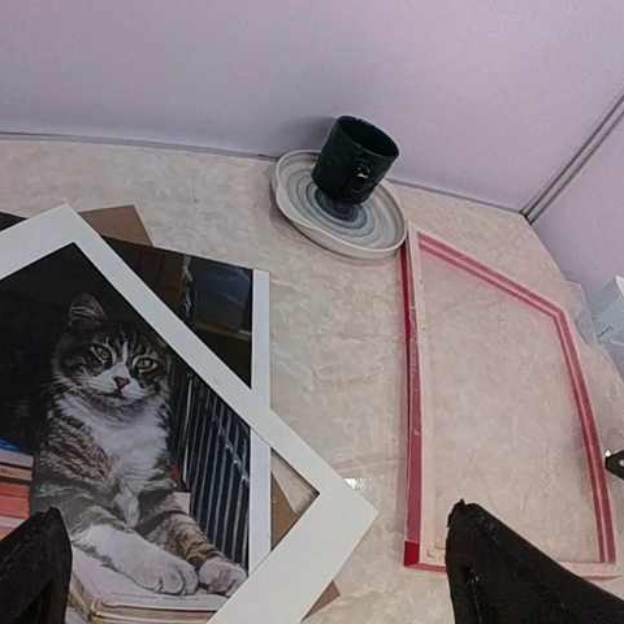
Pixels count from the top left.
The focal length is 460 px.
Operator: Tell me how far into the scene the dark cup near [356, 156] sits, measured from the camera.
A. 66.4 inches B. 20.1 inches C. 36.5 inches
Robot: B
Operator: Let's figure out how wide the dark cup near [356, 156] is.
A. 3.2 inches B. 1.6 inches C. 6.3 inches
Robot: A
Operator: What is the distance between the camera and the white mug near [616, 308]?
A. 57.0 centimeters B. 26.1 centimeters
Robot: A
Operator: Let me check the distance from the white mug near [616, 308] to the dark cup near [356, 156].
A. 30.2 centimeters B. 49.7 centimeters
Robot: B
